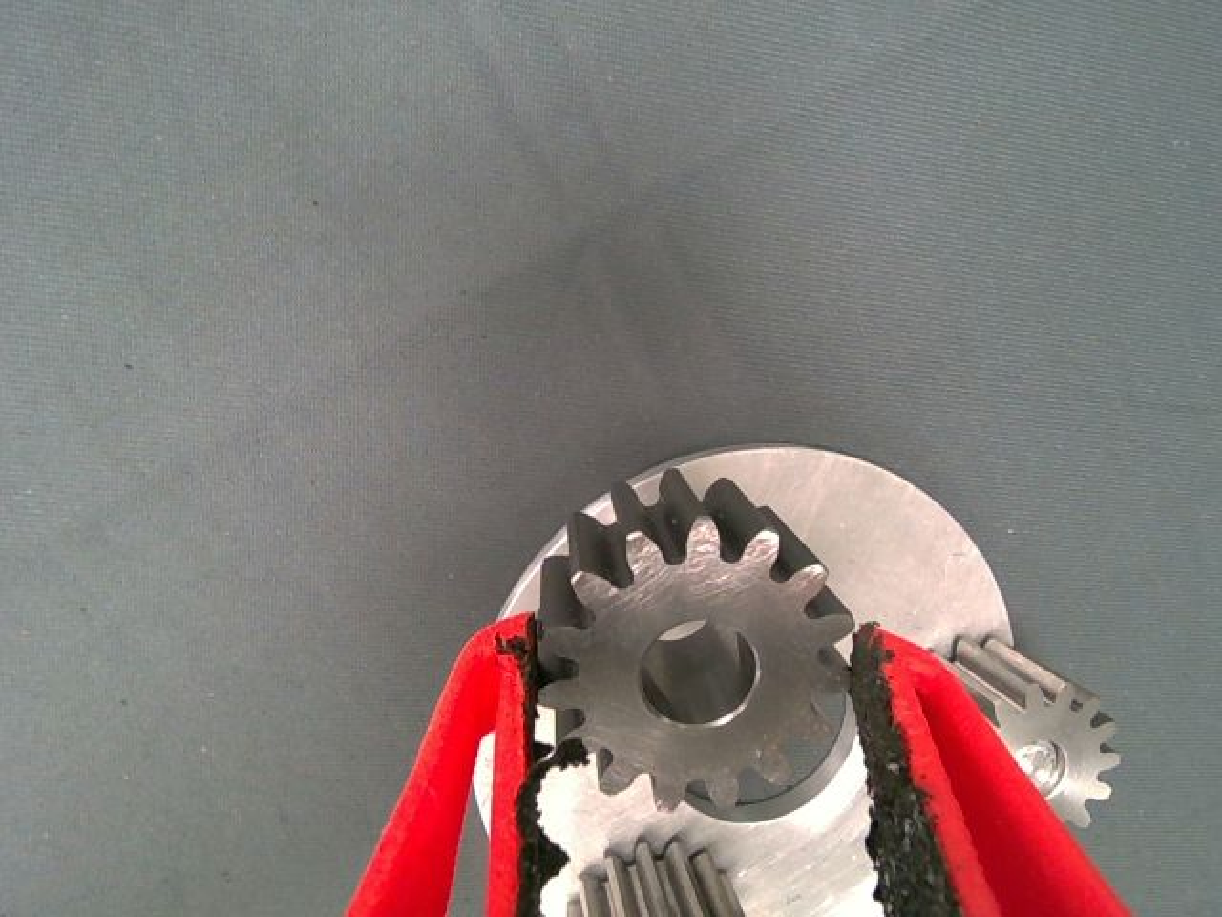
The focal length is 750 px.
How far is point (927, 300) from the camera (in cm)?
17.8
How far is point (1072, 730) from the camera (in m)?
0.164
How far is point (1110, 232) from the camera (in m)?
0.182
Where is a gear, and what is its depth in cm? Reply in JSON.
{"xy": [739, 648], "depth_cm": 10.2}
